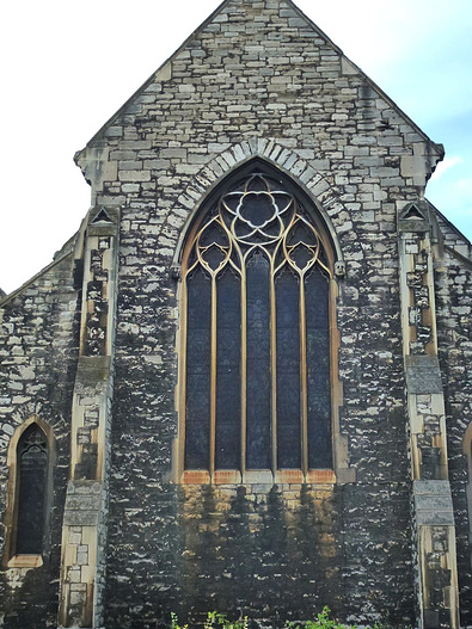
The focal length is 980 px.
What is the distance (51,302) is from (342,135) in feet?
19.5

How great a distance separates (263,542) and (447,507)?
2929mm

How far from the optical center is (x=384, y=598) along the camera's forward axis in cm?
1521

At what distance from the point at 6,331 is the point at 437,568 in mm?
8147

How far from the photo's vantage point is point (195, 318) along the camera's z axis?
16810mm

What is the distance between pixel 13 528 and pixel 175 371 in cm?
366

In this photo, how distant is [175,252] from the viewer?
16.9 metres

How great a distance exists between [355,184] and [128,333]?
15.5 feet

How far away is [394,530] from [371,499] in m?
0.60

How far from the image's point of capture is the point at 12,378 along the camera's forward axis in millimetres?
16688

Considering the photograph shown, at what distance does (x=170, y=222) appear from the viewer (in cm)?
1706

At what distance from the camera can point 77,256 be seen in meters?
17.3

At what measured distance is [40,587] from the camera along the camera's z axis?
15630 millimetres

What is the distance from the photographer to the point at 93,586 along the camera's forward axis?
14704 millimetres

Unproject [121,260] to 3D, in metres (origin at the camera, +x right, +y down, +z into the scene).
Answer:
(-1.98, -0.93, 16.91)

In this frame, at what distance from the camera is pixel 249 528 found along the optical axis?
614 inches

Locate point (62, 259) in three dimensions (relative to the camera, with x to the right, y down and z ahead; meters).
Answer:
(-3.06, -0.97, 17.28)

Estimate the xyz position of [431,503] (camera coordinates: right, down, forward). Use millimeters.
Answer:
(2972, 2864, 14874)
